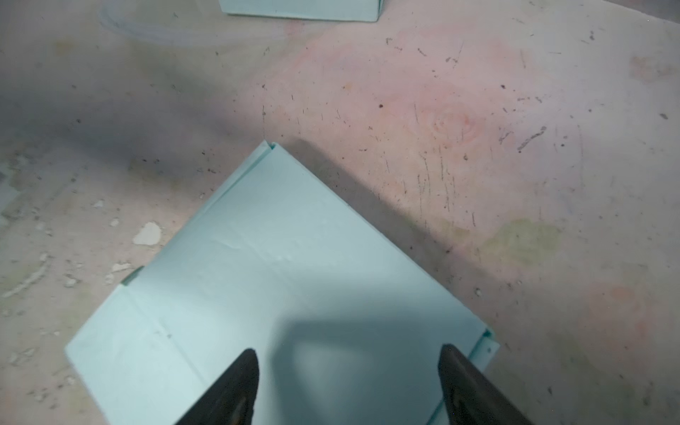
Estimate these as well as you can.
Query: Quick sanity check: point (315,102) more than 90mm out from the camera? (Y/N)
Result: Y
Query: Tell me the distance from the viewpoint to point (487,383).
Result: Point (487,383) sits about 73mm away.
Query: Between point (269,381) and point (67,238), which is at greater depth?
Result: That would be point (67,238).
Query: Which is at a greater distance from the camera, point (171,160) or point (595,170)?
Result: It would be point (171,160).
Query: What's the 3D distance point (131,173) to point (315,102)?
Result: They're about 160mm apart.
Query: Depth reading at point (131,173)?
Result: About 195mm.
